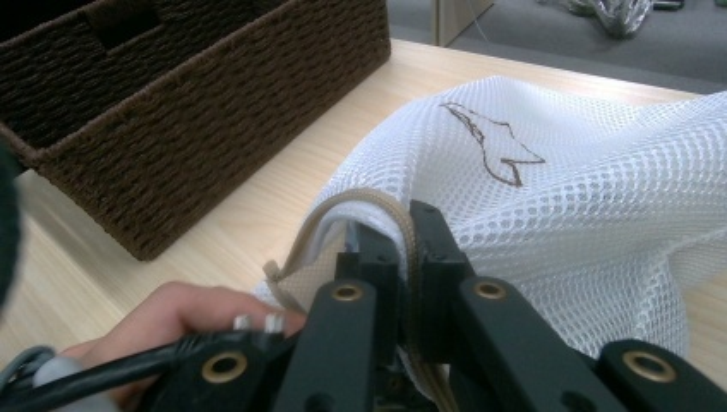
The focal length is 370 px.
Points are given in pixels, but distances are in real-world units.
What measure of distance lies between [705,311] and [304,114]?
35.5 centimetres

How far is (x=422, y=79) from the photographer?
0.435 metres

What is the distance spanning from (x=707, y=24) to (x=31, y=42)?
7.212 ft

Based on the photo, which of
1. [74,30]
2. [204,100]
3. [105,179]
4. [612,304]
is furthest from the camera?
[74,30]

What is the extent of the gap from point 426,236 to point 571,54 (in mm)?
1817

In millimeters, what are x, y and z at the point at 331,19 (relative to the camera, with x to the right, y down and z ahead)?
(-30, -189, 374)

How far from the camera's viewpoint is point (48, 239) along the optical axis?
34.9cm

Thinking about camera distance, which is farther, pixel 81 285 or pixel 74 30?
pixel 74 30

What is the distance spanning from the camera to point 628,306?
176 mm

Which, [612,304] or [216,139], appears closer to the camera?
[612,304]

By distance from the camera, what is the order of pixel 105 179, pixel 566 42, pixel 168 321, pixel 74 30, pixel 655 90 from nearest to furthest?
pixel 168 321
pixel 105 179
pixel 655 90
pixel 74 30
pixel 566 42

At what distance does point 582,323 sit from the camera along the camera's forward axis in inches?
6.49

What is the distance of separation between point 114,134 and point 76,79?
10.03 inches

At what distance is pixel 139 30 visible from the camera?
46.1 centimetres

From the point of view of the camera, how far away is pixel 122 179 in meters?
0.270

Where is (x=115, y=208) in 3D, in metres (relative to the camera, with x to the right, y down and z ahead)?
(-0.183, 0.001, 0.274)

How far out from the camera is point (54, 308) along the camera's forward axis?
297 millimetres

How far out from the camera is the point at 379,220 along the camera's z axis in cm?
10.0

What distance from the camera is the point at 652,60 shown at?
4.737 feet

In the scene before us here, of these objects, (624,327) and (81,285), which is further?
(81,285)

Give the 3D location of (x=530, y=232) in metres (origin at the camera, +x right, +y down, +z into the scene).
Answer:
(0.058, 0.009, 0.127)

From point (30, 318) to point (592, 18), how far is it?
7.104 feet

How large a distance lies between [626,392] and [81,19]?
55.6cm
